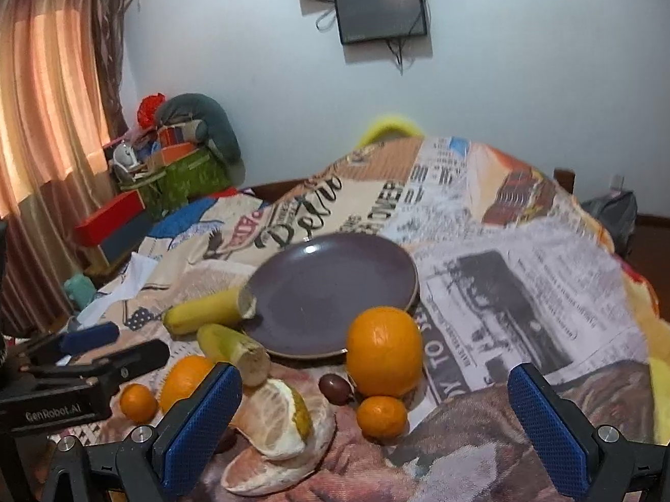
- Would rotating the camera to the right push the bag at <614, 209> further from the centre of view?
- no
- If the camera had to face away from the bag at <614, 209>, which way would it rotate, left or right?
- left
